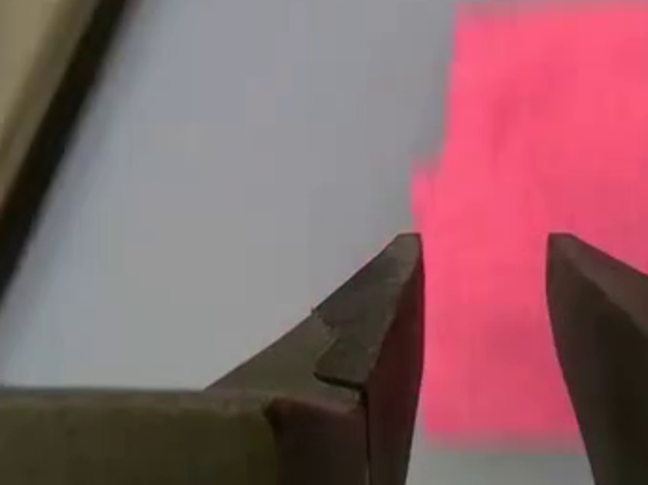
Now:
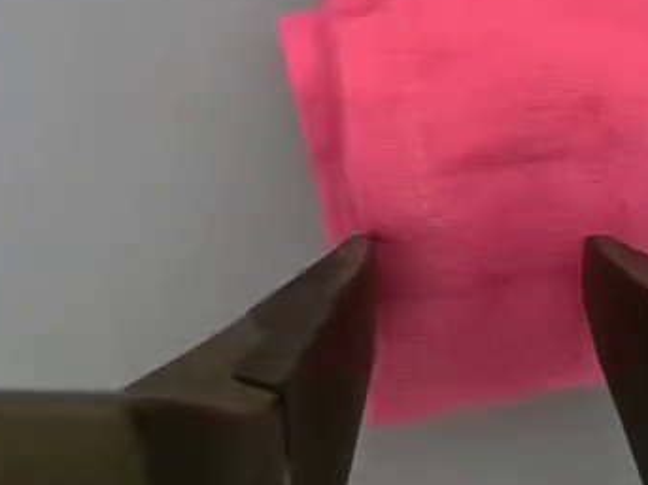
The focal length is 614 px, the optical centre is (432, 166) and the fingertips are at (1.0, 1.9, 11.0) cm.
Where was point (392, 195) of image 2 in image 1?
[450, 273]
